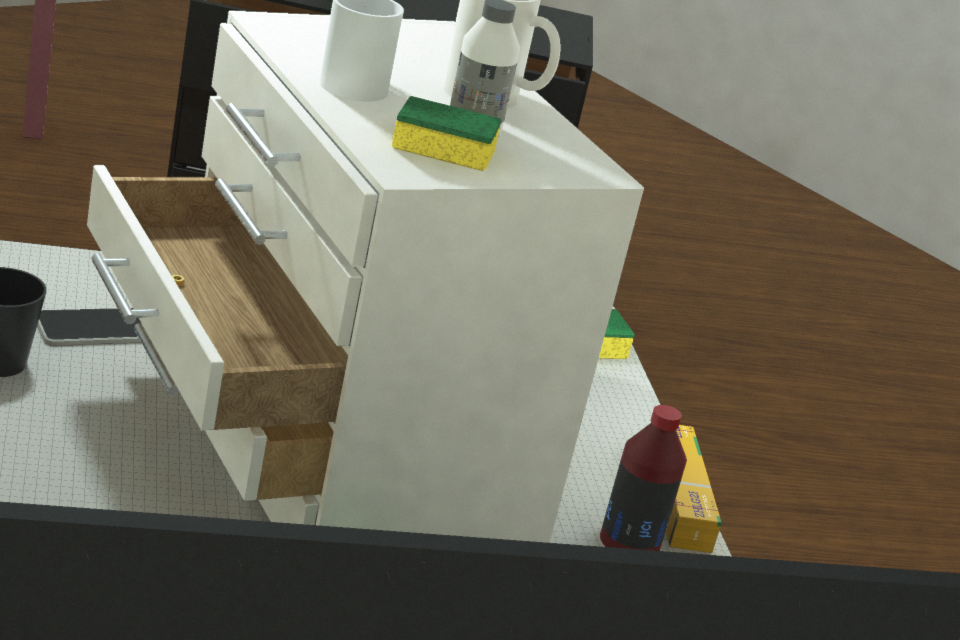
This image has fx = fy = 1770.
The depth at the spot at pixel [847, 535] is 3.4 m.
Taking depth into account, the sponge at pixel [446, 133] and the phone at pixel [86, 327] are 0.6 m apart.
In this photo, of the phone at pixel [86, 327] and the sponge at pixel [446, 133], the one closer to the camera is the sponge.
The spot at pixel [550, 97] has a depth from the camera of 2.9 m.
Looking at the bottle at pixel [488, 62] and the spot at pixel [141, 65], the one further back is the spot at pixel [141, 65].
The distance from the camera to the mug at pixel [361, 48] is 1.7 m.
By my estimate, the spot at pixel [574, 332] is 1.7 m from the camera.
